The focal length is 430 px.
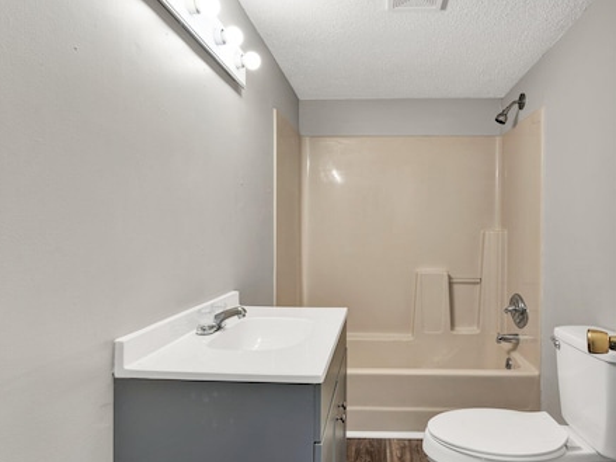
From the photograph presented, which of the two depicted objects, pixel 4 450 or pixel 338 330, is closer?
pixel 4 450

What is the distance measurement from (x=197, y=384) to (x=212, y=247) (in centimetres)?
66

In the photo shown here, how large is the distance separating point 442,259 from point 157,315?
2.44 meters

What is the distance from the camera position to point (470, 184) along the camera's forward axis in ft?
10.4

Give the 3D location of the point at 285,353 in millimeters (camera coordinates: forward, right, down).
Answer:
(1151, -54, 324)

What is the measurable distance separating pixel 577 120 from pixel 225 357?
1826 mm

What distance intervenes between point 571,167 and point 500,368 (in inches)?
62.2

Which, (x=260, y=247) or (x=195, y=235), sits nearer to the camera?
(x=195, y=235)

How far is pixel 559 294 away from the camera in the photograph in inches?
81.5

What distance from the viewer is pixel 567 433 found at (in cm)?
146

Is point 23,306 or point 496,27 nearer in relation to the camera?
point 23,306

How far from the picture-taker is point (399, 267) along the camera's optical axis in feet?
10.7

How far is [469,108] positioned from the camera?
315 centimetres

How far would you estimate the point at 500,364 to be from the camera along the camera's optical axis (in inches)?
114

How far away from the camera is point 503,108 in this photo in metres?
3.04

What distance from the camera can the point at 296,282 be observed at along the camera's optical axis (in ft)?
10.4

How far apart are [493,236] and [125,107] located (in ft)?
9.00

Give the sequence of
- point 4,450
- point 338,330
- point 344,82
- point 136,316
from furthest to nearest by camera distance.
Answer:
1. point 344,82
2. point 338,330
3. point 136,316
4. point 4,450

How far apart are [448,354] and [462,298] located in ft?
1.43

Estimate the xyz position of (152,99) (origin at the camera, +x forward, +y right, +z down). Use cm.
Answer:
(120, -41, -35)

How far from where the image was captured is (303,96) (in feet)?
10.7

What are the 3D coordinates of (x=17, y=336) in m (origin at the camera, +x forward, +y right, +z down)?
(0.79, -0.48, 0.18)

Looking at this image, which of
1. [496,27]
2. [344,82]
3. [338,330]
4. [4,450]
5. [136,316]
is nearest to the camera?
[4,450]
